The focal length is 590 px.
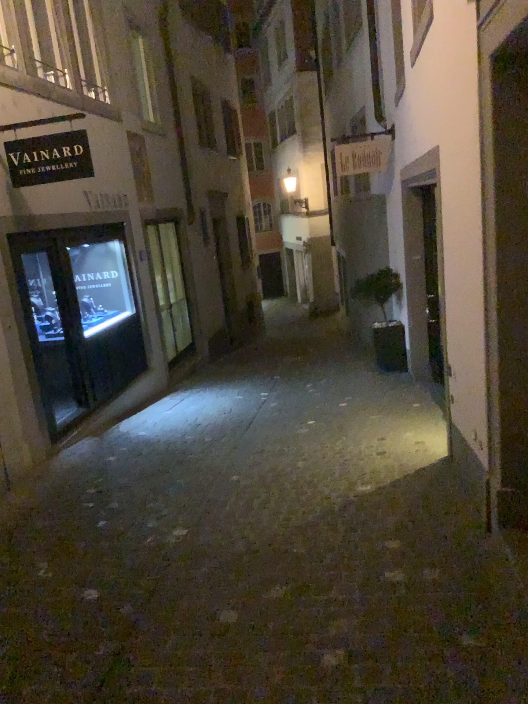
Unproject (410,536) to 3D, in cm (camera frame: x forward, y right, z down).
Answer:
(322, 81, 105)

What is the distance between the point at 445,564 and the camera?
115 inches

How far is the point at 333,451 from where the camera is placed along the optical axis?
4734 mm

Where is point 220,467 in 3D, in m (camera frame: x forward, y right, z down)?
(4.80, -0.35, 1.01)

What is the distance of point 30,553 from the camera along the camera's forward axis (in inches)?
136

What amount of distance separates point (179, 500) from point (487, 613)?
2282 millimetres

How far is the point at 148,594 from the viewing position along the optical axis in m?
2.94

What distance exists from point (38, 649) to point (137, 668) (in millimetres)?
476

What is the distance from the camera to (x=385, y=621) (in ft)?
8.22

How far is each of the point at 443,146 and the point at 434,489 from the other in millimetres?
2125

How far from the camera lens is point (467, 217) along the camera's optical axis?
9.82ft

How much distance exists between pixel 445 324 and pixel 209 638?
244 centimetres

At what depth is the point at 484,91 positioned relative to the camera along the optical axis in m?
2.56

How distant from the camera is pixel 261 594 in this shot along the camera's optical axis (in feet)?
9.28

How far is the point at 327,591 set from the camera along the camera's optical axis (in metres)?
2.78

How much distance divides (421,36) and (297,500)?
3.44 metres

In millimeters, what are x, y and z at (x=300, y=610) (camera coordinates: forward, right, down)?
(2650, 167, 1203)

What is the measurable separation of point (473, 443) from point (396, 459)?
1066 millimetres
